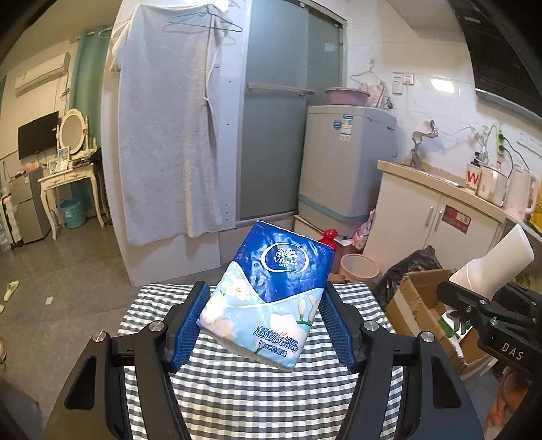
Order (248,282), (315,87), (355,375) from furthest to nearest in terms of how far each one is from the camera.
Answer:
(315,87), (355,375), (248,282)

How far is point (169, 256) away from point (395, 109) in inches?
70.78

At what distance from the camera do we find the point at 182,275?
49.21 inches

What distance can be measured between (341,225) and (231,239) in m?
0.699

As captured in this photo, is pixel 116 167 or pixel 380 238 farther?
pixel 380 238

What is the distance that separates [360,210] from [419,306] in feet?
2.977

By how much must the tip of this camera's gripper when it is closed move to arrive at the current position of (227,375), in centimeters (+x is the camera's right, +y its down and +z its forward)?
(-5.8, 20.1, 15.1)

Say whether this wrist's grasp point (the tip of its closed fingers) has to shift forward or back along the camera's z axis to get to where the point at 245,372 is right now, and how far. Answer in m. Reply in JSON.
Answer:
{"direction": "forward", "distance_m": 0.161}

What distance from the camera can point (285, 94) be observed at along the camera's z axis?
1.115 meters

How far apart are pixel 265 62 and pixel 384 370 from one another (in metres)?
1.412

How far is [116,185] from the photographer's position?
2.642 ft

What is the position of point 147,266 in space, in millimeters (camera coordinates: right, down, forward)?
(-682, 205, 1095)

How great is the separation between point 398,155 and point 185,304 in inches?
61.42

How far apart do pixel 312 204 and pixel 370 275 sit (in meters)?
0.574

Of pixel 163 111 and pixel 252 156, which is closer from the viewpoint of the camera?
pixel 163 111

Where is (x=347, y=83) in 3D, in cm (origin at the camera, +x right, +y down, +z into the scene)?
(69.7, -123.7, 130.5)

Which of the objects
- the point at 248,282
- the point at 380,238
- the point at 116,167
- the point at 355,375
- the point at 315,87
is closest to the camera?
the point at 248,282

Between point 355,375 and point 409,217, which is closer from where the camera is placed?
point 355,375

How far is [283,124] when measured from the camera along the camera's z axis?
120.0 centimetres

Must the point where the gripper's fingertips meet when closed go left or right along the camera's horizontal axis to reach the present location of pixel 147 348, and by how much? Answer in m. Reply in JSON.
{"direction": "left", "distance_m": 0.043}

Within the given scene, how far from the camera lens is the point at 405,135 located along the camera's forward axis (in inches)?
41.94

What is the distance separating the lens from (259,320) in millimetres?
91

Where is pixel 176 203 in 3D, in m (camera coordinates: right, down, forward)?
(-0.445, -0.151, 1.012)

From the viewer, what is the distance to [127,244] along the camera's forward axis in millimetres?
974

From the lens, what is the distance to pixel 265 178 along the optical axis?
4.311 ft

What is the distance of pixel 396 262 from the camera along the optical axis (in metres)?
0.965

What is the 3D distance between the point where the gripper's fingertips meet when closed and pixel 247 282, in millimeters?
31
